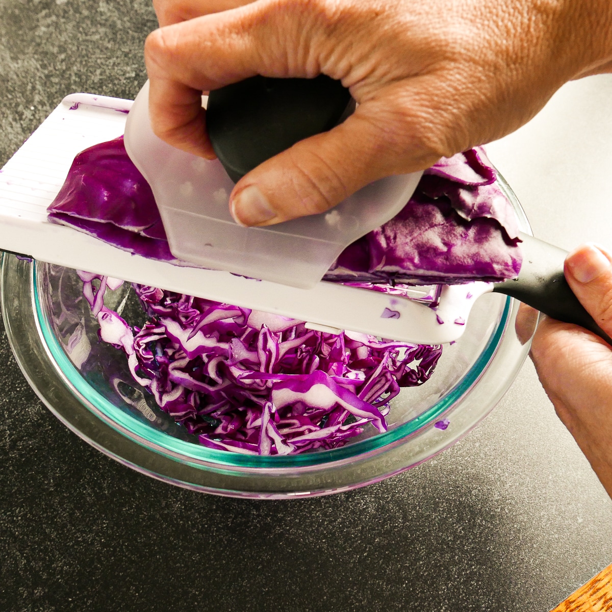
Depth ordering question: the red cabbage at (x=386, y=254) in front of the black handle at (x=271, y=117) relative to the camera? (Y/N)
N

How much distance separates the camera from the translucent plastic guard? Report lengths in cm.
From the viewpoint of this photo, the translucent plastic guard is 29.1 cm away.

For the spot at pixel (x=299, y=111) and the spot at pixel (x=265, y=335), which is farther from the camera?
Of the spot at pixel (x=299, y=111) and the spot at pixel (x=265, y=335), the more distant from the viewpoint is the spot at pixel (x=265, y=335).

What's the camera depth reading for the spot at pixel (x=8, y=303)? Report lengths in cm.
Relative to the camera, the spot at pixel (x=8, y=303) sits at a depth of 38.3 cm.

